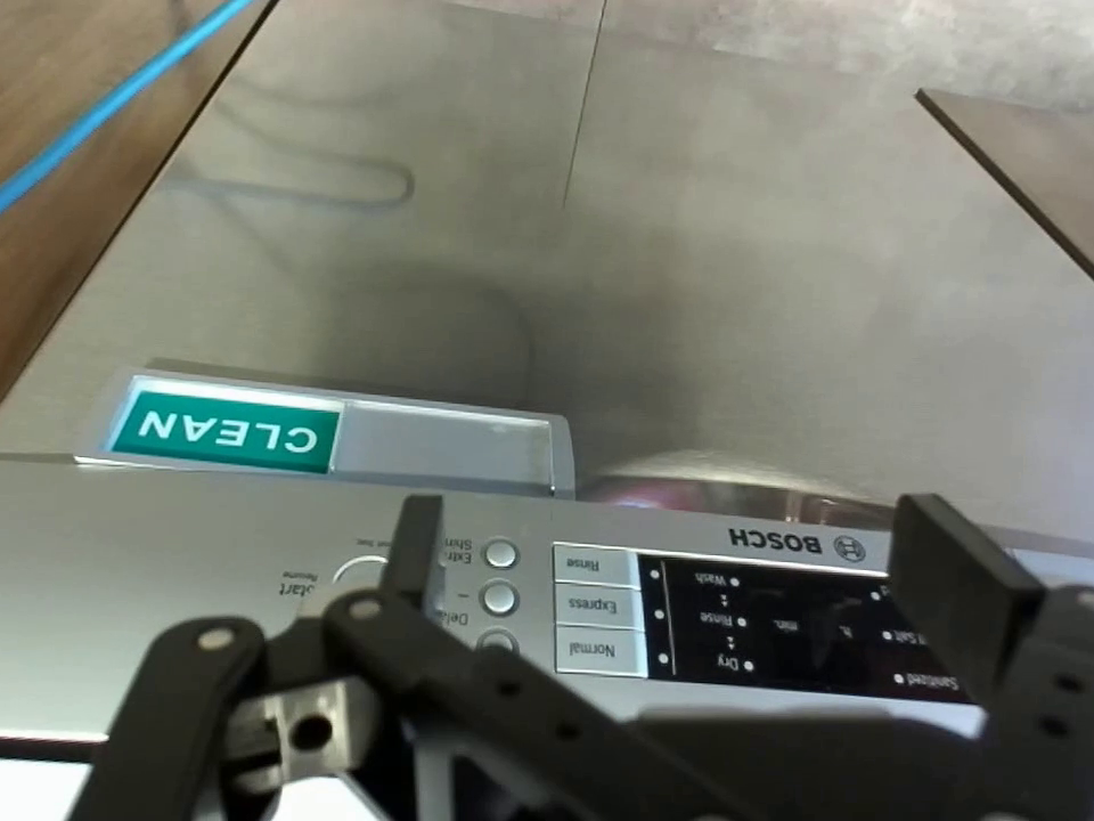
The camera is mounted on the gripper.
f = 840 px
- What is the real-world size of the green CLEAN label at its longest?
- About 7.5 centimetres.
